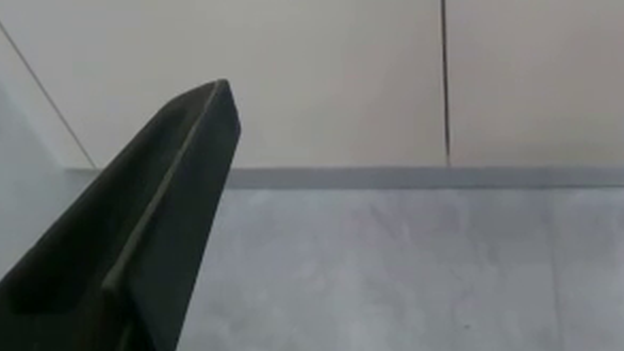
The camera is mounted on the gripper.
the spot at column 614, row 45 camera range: 587 mm
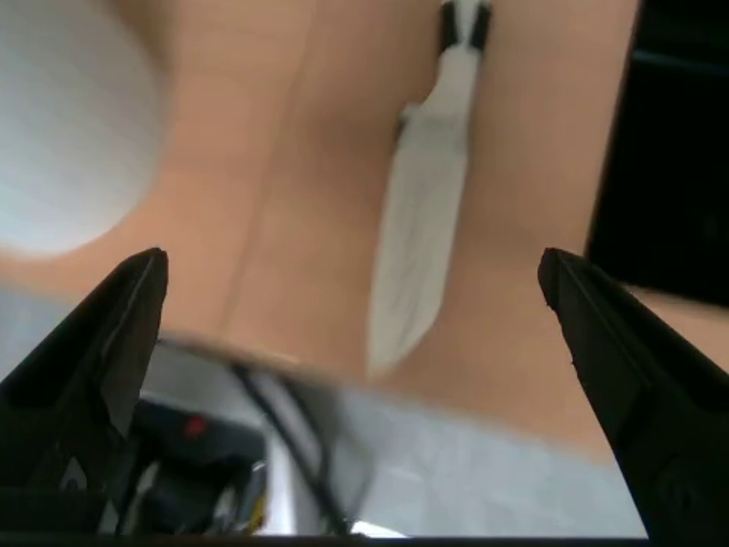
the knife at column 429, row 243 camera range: 292 mm
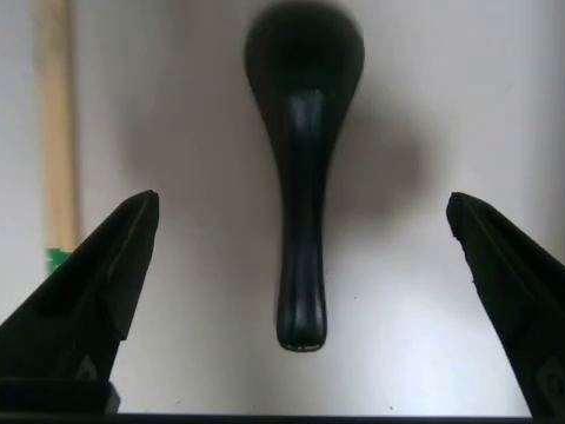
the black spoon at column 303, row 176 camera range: 147 mm
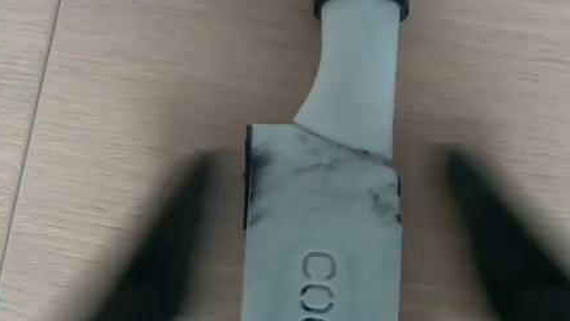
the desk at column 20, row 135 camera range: 132 mm
